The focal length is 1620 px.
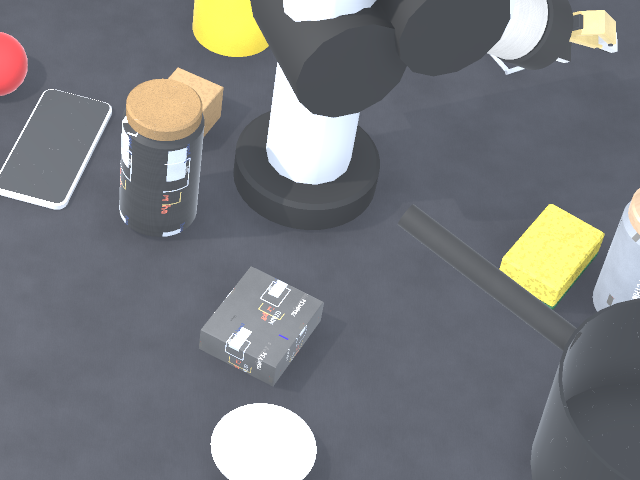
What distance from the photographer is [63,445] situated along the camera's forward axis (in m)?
1.304

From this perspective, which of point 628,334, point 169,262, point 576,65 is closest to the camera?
point 628,334

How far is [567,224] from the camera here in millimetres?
1490

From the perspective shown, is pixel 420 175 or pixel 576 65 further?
pixel 576 65

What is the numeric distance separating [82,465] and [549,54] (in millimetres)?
554

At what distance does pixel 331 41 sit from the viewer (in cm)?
132.3

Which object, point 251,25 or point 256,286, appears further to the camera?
point 251,25

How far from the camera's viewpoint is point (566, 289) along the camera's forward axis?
146.4 cm

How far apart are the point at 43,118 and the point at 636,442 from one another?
623 mm

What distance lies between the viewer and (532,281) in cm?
144.8

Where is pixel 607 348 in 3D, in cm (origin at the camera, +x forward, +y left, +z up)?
(136.1, -24.1, -9.1)

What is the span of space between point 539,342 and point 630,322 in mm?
112

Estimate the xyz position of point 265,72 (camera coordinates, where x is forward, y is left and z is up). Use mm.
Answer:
(1625, 55, 168)

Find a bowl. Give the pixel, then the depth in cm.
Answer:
(263, 444), 132.2 cm

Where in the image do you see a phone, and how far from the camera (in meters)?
[54,149], 1.509 meters

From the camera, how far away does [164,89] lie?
139.2cm

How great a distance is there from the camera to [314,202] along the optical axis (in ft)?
4.809

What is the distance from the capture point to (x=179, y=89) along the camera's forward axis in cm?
139.4

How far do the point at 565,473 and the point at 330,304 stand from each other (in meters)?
0.279
